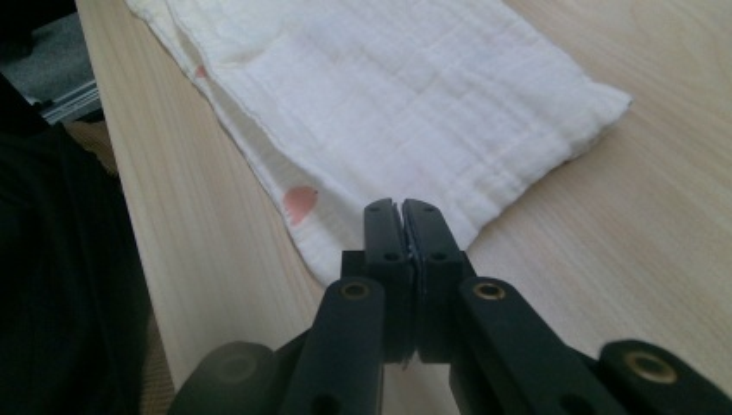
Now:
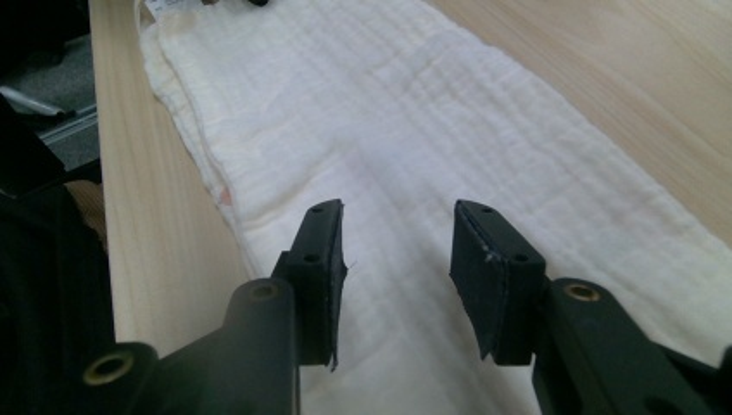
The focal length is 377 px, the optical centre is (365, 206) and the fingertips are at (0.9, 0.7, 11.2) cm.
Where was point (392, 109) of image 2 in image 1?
out of view
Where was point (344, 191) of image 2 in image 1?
[292, 56]
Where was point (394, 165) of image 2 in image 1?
[328, 30]
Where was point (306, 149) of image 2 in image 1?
[261, 30]
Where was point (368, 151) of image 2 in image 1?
[309, 24]
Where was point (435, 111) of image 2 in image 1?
out of view
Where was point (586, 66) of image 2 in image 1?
out of view
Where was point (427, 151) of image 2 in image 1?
[353, 19]
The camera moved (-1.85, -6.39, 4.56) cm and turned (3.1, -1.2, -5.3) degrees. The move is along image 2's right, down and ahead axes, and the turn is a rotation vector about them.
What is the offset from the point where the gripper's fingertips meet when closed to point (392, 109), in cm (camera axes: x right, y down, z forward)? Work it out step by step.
In image 1: out of view, so can't triangulate
Depth by eye ≈ 16.7 cm
Right of the camera = (x - centre x) · depth / focal length = (392 - 365) · 16.7 / 377 = 1.2 cm
Down from the camera = (y - centre y) · depth / focal length = (109 - 206) · 16.7 / 377 = -4.3 cm
From the fingertips = (right, down, depth) - fingertips = (1.2, -4.3, 16.7) - (0.9, 0.7, 11.2) = (0.3, -5.0, 5.5) cm
Would the fingertips close on that exact spot? no
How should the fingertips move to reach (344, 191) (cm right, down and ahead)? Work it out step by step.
In image 1: (292, 56)
Lens distortion: small
Corrected for the turn = (292, 56) rotated by (-3.1, 1.2, 5.3) degrees = (314, 74)
Disparity in y = 74 - 191 = -117 px
Pixels from centre = 74 - 206 = -132 px
Depth = (focal length · move down - pixels from centre · move ahead) / disparity = (377 · (-6.39) - (-132) · 4.56) / (-117) = (-2409.03 - (-601.92)) / (-117) = -1807.11 / (-117) = 15.4 cm
Right of the camera = (x - centre x) · depth / focal length = (344 - 365) · 15.4 / 377 = -0.9 cm
Down from the camera = (y - centre y) · depth / focal length = (191 - 206) · 15.4 / 377 = -0.6 cm
From the fingertips = (right, down, depth) - fingertips = (-0.9, -0.6, 15.4) - (0.9, 0.7, 11.2) = (-1.8, -1.3, 4.2) cm
Would the fingertips close on that exact spot? no
